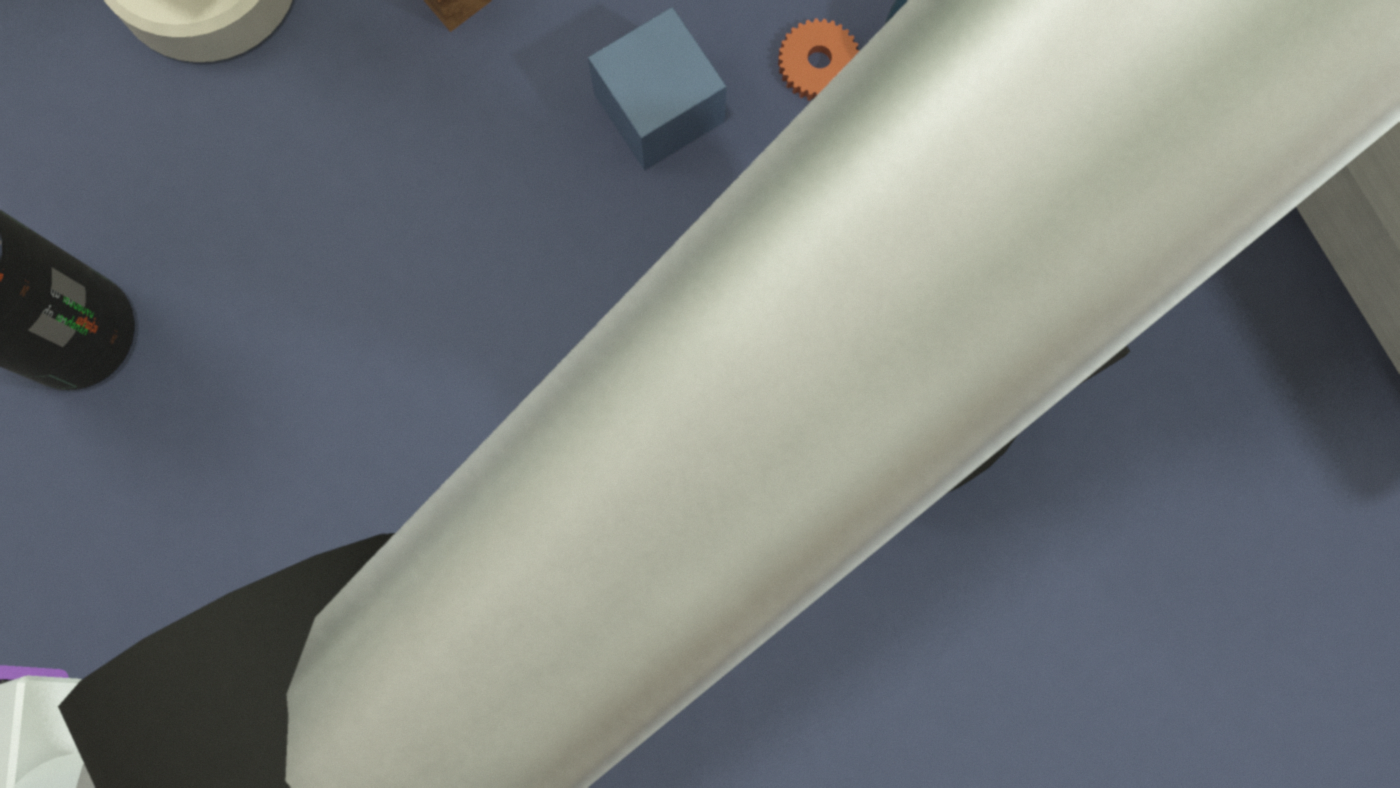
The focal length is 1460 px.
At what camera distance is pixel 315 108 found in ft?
2.156

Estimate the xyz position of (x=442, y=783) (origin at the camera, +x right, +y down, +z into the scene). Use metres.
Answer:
(-0.050, 0.076, 0.284)

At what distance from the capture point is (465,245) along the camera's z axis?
64.6 cm

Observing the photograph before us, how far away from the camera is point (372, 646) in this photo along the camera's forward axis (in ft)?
0.934

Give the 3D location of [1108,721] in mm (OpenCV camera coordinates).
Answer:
(171, 137, 612)

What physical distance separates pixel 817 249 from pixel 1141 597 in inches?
17.36

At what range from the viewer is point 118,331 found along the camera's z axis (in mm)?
617

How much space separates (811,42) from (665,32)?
74 mm

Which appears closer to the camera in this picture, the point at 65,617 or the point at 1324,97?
the point at 1324,97

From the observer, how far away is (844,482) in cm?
24.1

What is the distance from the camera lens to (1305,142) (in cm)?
20.9

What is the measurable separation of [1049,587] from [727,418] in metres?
0.415

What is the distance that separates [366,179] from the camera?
2.138 feet

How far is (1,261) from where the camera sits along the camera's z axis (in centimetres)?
51.2

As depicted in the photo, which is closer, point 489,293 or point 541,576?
point 541,576

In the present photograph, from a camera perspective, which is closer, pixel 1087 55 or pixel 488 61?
pixel 1087 55

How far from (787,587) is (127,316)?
0.456 m

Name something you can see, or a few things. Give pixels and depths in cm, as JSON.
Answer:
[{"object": "gear", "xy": [808, 45], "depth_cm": 65.5}]
